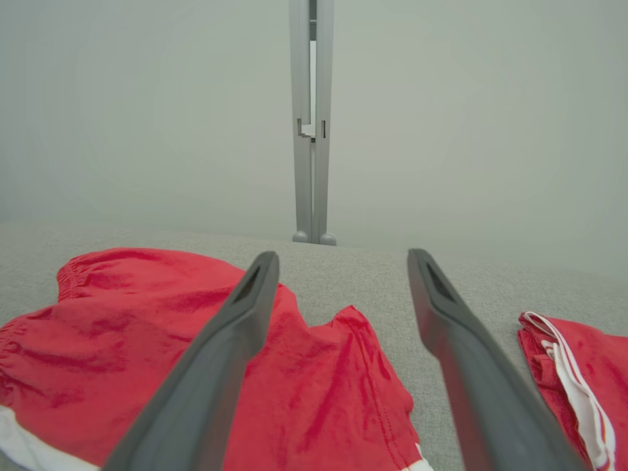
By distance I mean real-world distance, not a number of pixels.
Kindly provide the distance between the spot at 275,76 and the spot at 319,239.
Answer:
37.4 centimeters.
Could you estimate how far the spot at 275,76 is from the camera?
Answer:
65.4 centimeters.
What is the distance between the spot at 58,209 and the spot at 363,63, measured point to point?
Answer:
91.1 centimeters.
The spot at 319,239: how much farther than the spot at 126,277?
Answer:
48.7 centimeters.
